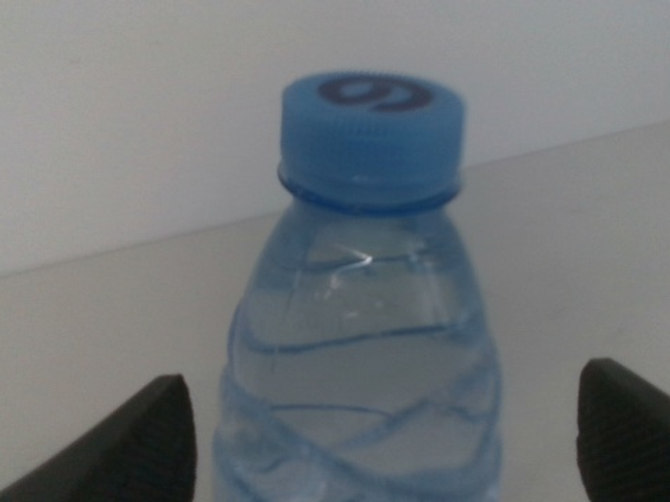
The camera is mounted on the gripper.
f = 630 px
The camera's distance to the spot at pixel [208, 144] comes out to 0.369 meters.
From the camera, the spot at pixel [409, 186] is more distant than the spot at pixel [141, 183] by 0.078 meters.
The segment joining the spot at pixel [134, 45] and the spot at pixel [208, 144] has a length of 0.069 meters.
Seen from the camera, the spot at pixel [249, 430] lies at a depth of 0.273 meters.
Comparing the spot at pixel [359, 62] with the spot at pixel [134, 45], the nearer to the camera is the spot at pixel [134, 45].
The spot at pixel [221, 451] sits 0.263 meters from the camera.
